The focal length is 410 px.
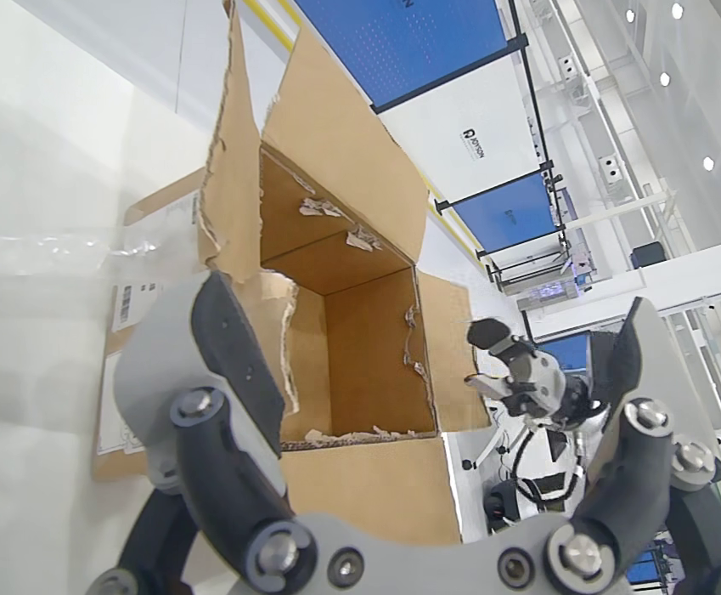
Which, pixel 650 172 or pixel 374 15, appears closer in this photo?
pixel 374 15

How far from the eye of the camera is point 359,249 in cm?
51.6

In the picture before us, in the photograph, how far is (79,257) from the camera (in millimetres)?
367

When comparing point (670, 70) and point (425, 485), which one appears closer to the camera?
point (425, 485)

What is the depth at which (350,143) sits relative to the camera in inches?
17.09

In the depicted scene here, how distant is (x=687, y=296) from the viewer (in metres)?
5.313

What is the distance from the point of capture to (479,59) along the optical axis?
2.320 metres

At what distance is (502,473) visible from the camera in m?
3.082

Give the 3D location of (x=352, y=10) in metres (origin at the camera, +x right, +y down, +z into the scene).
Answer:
(-0.055, -1.493, 2.057)

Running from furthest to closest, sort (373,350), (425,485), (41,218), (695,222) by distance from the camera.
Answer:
1. (695,222)
2. (373,350)
3. (425,485)
4. (41,218)

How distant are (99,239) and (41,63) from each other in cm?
16.0

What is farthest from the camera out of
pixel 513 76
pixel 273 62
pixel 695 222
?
pixel 695 222

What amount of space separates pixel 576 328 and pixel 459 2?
215.28 inches

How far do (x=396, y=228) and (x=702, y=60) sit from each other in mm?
8930

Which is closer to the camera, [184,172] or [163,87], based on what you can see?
[184,172]

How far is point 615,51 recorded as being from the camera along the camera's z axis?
692.8 cm

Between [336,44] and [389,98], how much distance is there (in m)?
0.489

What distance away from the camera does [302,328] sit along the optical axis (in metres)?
0.587

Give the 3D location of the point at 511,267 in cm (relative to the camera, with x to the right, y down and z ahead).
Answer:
(207.3, -41.4, 533.7)

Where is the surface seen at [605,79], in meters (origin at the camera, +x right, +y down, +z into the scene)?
(4.715, -4.264, 6.980)

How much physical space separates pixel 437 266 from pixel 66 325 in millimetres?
3276

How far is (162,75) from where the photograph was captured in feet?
4.402

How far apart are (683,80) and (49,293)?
9278mm
